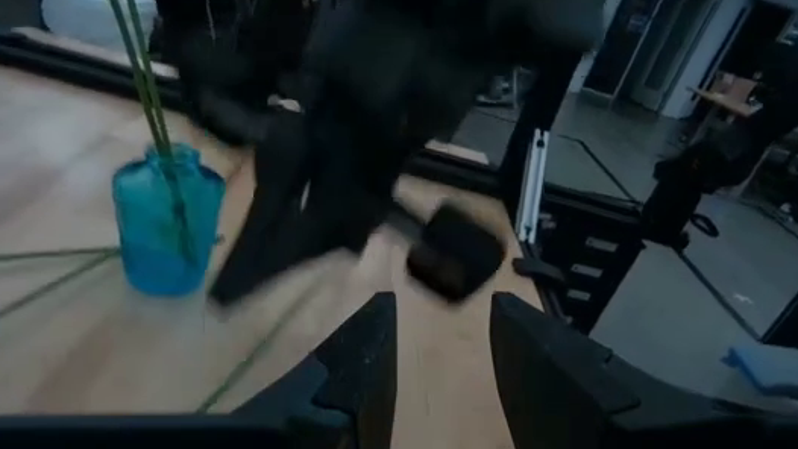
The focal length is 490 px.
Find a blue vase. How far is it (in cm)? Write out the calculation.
Position in the image: (167, 190)
Opposite edges: (168, 158), (168, 295)
Size in the image = 295 − 158 = 137 px
True size ≈ 9.7 cm
Depth = focal length × true size ÷ size in the image = 490 × 9.7 ÷ 137 = 34.7 cm
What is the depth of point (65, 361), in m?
0.279
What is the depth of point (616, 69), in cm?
516.0
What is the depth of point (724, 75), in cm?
448.4
